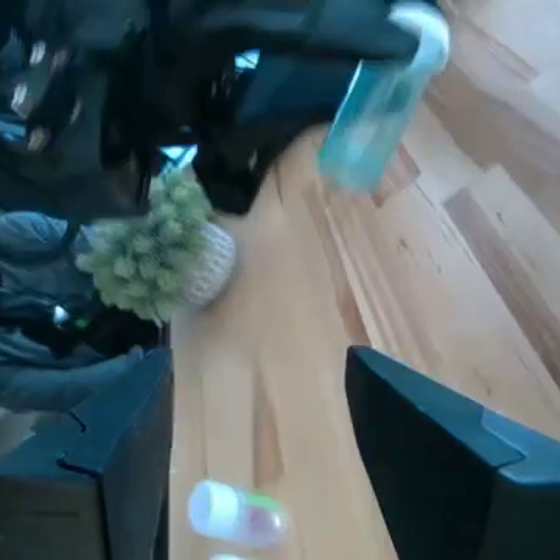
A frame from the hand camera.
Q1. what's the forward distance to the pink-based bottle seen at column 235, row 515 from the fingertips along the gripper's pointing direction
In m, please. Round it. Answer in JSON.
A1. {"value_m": 0.15}

